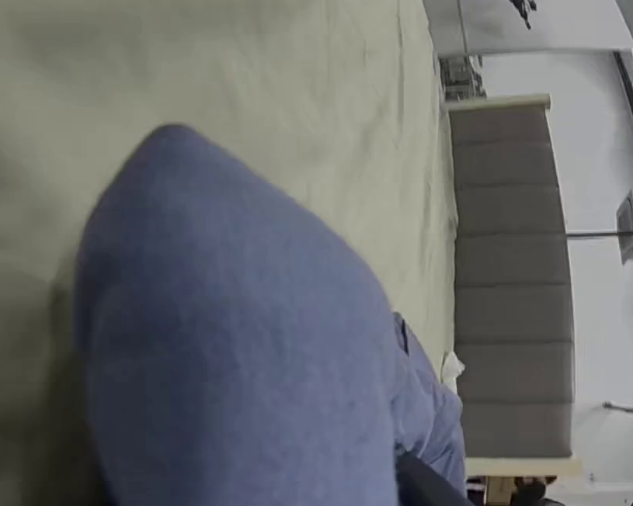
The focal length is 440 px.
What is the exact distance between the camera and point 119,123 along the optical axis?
0.079m

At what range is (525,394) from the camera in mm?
1083

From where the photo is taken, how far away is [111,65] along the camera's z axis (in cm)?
7.6

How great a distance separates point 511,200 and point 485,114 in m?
0.341

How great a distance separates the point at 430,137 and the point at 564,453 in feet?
3.082

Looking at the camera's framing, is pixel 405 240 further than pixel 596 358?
No

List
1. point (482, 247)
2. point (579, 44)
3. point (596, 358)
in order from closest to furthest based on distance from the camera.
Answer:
1. point (482, 247)
2. point (579, 44)
3. point (596, 358)

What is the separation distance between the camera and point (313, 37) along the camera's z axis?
184mm

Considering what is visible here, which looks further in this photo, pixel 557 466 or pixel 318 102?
pixel 557 466

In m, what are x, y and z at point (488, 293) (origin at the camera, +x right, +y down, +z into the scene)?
(0.493, 0.119, 1.208)

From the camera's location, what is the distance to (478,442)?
1.085 m

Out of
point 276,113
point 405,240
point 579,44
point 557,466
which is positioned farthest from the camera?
point 579,44

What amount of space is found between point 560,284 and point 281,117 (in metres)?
1.228

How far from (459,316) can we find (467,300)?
5.1 centimetres

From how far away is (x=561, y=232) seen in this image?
1.192 metres

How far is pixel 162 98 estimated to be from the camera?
92 millimetres

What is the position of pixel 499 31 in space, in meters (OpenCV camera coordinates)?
(1.308, -1.543, 2.685)

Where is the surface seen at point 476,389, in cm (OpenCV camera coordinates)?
(44.1, 37.8, 113.3)

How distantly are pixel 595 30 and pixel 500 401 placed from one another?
2759mm

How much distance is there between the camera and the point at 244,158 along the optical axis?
0.127 meters

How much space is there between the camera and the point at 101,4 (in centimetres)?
7.0

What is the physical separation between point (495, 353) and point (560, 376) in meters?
0.196

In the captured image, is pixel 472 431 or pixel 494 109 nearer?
pixel 472 431
